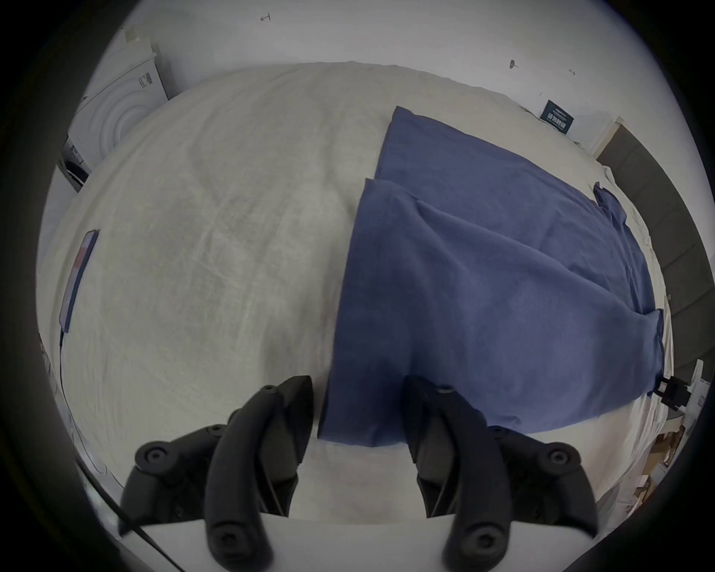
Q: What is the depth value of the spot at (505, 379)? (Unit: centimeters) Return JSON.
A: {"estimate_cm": 13.3}
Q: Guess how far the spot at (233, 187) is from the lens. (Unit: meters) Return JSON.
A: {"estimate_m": 0.155}
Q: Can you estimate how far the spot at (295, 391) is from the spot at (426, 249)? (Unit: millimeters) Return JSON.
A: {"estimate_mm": 136}
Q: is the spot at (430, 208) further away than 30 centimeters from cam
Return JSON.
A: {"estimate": false}
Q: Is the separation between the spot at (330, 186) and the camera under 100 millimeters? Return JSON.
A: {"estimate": false}
